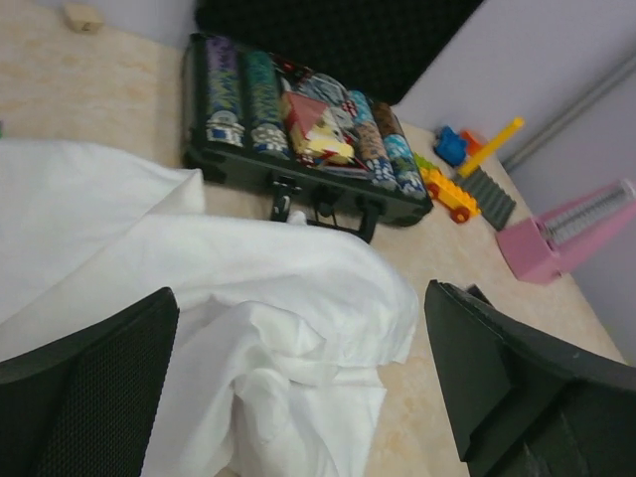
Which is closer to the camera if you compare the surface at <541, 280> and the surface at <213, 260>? Between the surface at <541, 280> and the surface at <213, 260>, the one that comes first in depth is the surface at <213, 260>.
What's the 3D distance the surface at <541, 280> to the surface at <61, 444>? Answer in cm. The straight-line distance between the surface at <541, 280> and the surface at <61, 444> is 77.1 centimeters.
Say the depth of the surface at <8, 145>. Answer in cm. The distance from the camera to the surface at <8, 145> is 32.0 centimeters.
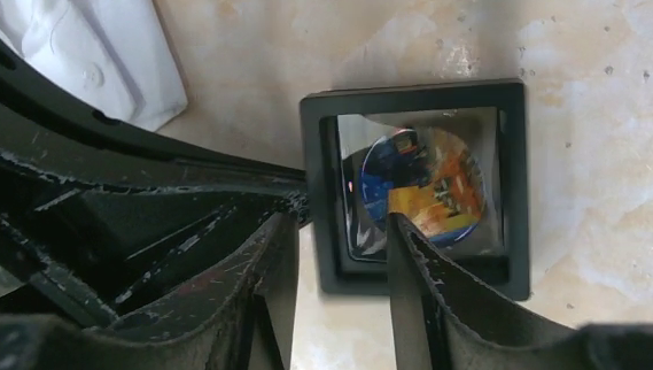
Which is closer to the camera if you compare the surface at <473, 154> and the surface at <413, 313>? Between the surface at <473, 154> and the surface at <413, 313>, the one that comes first in depth is the surface at <413, 313>.
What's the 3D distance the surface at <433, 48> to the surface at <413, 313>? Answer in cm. The straight-line distance between the surface at <433, 48> and the surface at <413, 313> is 9.8 centimeters.
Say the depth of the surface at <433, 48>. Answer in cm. The distance from the camera to the surface at <433, 48> is 16.5 centimeters.
